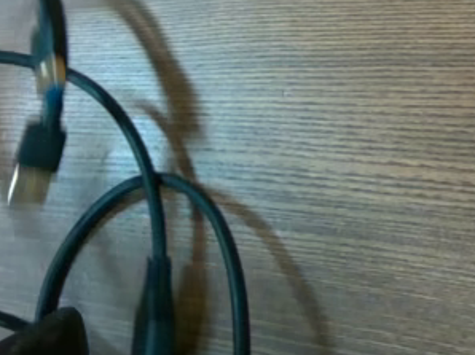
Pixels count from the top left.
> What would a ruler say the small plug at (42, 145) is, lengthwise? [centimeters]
3.8
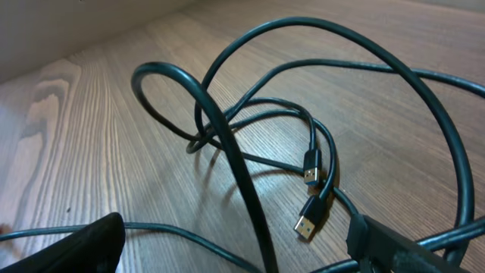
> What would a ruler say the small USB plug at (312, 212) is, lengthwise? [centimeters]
3.1
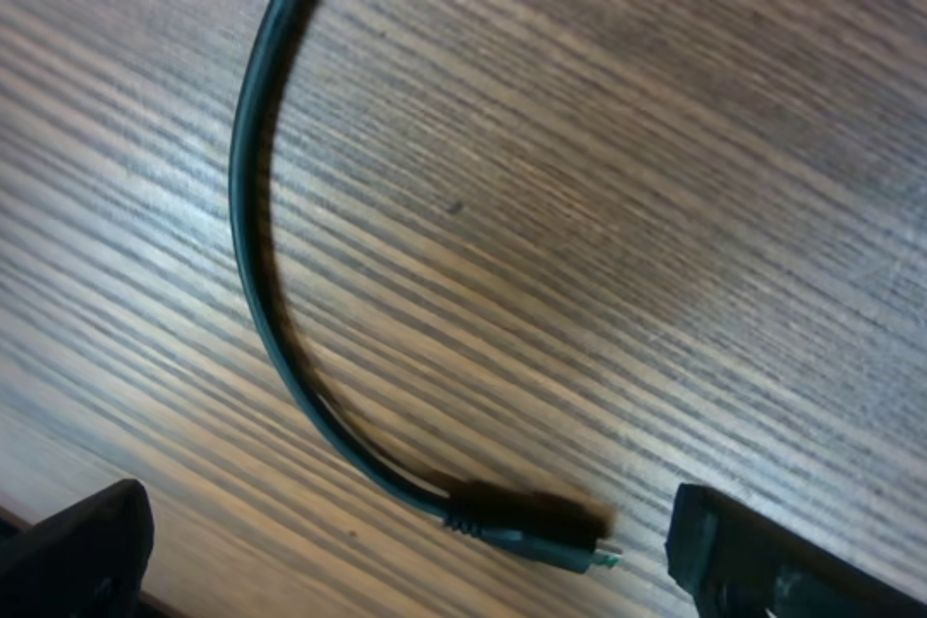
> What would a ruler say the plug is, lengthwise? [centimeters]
4.3
